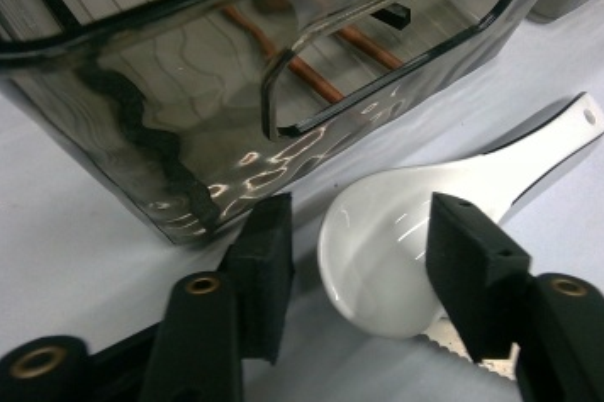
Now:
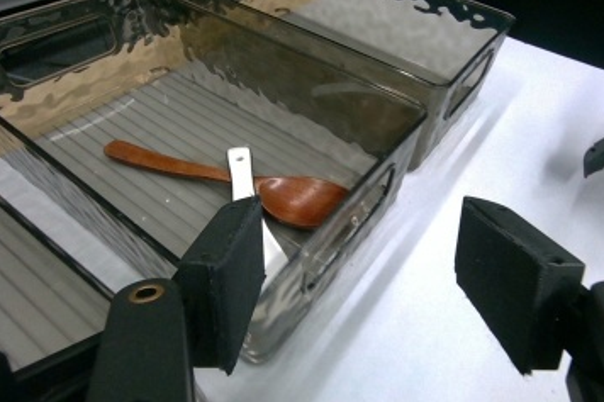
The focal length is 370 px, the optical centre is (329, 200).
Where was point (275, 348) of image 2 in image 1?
[558, 14]
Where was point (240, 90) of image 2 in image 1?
out of view
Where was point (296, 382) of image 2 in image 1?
[576, 51]
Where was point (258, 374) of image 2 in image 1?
[537, 31]
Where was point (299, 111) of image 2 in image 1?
out of view
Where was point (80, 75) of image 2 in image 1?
out of view
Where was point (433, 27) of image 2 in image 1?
out of view
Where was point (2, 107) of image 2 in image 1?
out of view
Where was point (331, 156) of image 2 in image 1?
out of view
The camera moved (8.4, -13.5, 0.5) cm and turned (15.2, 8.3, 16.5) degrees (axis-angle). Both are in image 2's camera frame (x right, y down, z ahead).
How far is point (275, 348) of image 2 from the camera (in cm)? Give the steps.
In image 1: (558, 14)
Lens distortion: small
With the camera's turn undone = (558, 14) rotated by (-15.2, -8.3, -16.5) degrees = (433, 91)
Disparity in y = 91 - 348 = -257 px
Pixels from centre = 91 - 200 = -109 px
Depth = (focal length * move down - pixels from centre * move ahead) / disparity = (370 * (-13.5) - (-109) * 0.5) / (-257) = (-4995 - (-54.5)) / (-257) = -4940.5 / (-257) = 19.2 cm
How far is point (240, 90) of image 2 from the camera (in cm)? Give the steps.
In image 1: out of view, so can't triangulate
Estimated depth ≈ 30.2 cm
